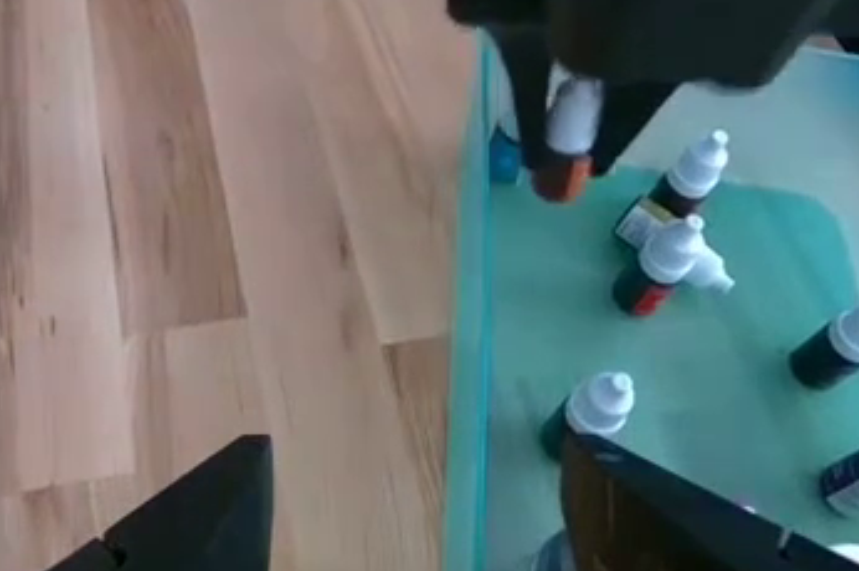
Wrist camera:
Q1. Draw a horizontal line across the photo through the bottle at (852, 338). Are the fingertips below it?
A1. yes

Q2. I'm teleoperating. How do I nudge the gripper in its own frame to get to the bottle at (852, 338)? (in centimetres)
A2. 16.1 to the right; 4.4 down; 16.1 forward

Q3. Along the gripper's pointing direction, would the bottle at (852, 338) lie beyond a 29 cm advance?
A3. no

